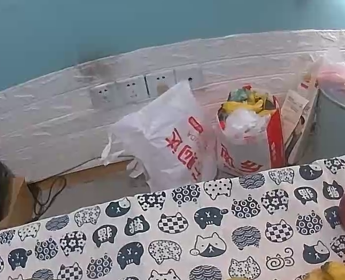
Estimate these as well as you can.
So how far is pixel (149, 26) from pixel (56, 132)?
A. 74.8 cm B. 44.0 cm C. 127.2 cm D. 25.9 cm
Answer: B
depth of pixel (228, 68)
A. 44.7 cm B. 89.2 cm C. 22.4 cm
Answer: B
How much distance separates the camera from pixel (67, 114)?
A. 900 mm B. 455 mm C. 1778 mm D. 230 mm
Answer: A
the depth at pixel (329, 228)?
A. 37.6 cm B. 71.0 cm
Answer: A
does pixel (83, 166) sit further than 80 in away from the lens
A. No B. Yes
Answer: A
